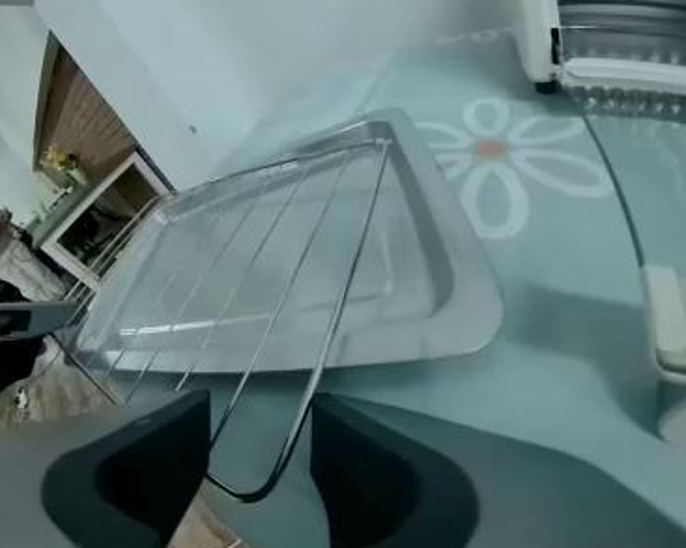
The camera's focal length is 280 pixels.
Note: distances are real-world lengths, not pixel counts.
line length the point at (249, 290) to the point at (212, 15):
0.808 meters
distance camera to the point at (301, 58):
0.581 meters
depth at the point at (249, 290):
0.181 meters
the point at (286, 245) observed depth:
0.199 meters
